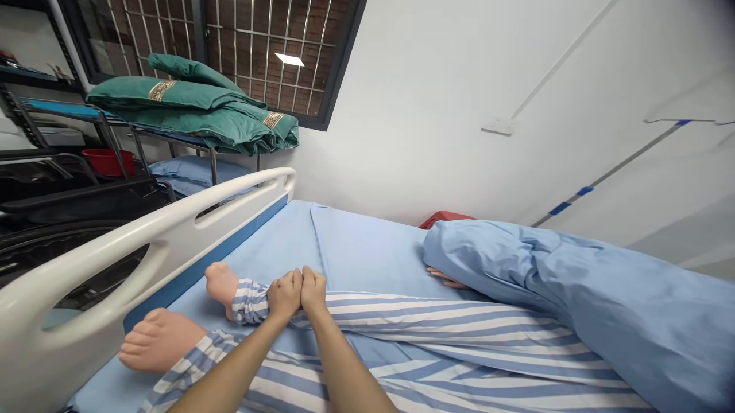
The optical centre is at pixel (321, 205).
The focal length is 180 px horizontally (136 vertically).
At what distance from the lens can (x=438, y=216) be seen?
1.449m

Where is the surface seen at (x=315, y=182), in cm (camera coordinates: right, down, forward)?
(-4.4, -23.5, 135.0)

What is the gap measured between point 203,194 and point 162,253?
0.147 m

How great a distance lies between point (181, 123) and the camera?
2.760ft

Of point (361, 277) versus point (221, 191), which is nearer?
point (221, 191)

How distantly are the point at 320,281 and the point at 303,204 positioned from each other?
64.7cm

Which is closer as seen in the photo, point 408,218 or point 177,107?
point 177,107

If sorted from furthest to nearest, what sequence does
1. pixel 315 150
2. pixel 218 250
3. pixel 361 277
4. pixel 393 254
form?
pixel 315 150
pixel 393 254
pixel 361 277
pixel 218 250

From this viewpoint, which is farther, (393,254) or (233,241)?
(393,254)

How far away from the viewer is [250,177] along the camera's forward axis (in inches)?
17.19

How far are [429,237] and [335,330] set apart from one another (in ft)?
1.963

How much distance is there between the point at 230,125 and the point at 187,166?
730 millimetres

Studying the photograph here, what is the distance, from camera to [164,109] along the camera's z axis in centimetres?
81.3

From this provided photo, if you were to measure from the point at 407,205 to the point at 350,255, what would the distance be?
997 millimetres

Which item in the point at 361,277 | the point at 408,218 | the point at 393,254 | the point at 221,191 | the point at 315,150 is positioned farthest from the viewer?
the point at 408,218

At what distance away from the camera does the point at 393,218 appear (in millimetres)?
1442

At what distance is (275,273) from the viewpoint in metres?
0.514

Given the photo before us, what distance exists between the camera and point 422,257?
752mm

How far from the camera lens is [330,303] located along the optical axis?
39.9 cm

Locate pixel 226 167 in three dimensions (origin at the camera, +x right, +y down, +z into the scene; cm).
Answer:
(-74.4, -39.4, 139.6)

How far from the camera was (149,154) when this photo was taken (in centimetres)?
172.4

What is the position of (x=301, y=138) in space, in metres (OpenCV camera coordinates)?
(-0.143, -0.644, 1.281)

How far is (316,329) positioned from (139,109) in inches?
54.21
